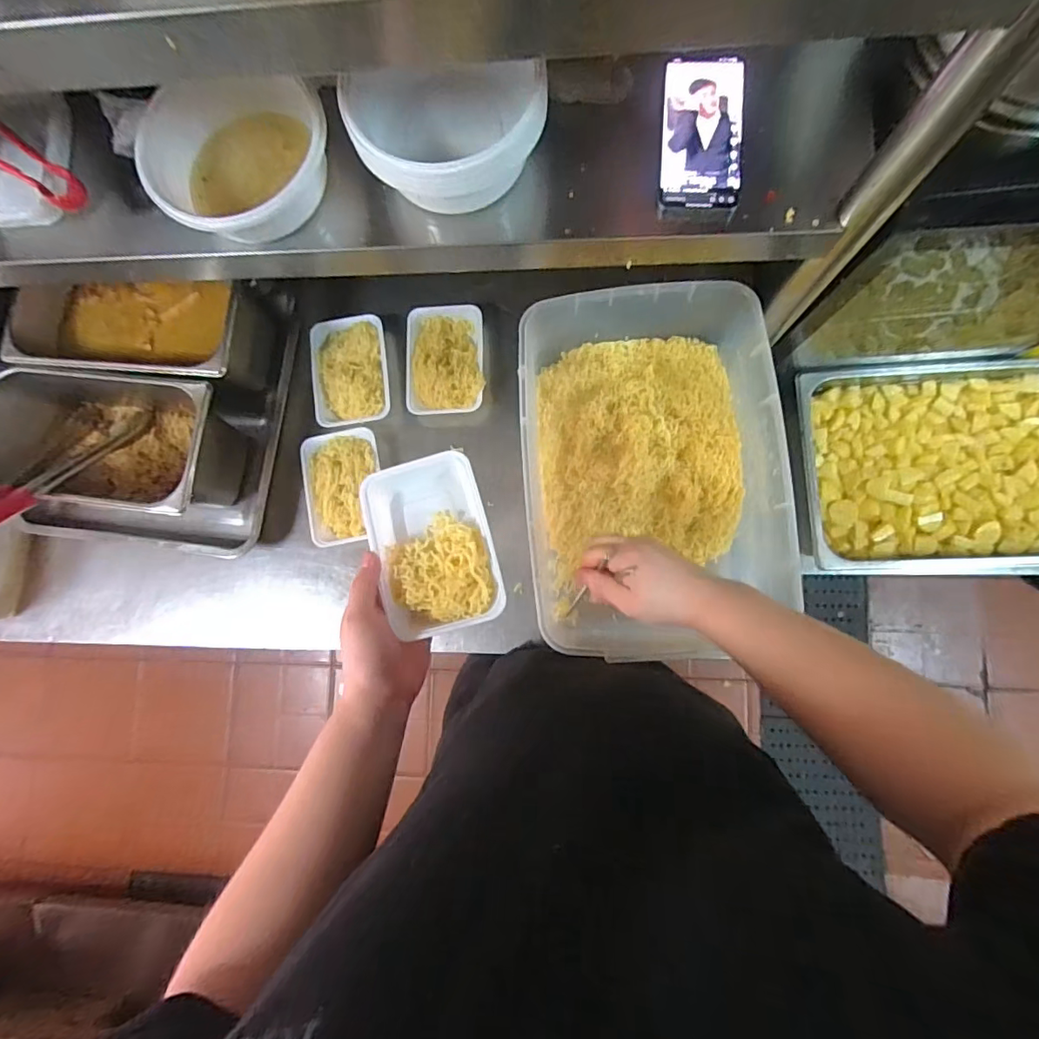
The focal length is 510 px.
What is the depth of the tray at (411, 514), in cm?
49.4
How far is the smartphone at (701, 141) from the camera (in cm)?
47.0
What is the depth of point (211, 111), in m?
0.445
